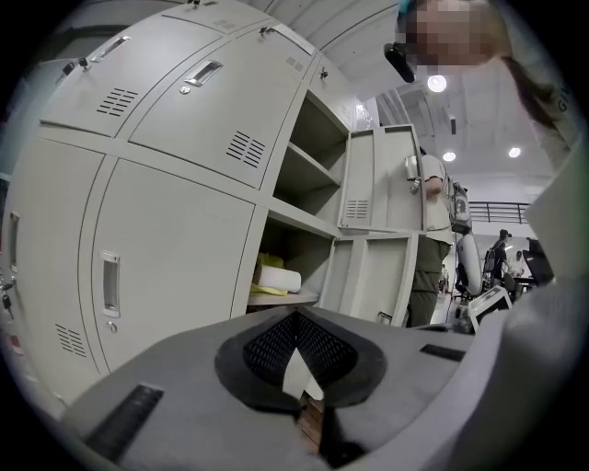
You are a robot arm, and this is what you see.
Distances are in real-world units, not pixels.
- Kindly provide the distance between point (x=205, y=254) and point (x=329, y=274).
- About 34.4 cm, straight-line.
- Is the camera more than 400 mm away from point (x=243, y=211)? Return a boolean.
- False
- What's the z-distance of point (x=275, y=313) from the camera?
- 9.8 cm, roughly.
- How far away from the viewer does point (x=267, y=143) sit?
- Approximately 26.9 cm.
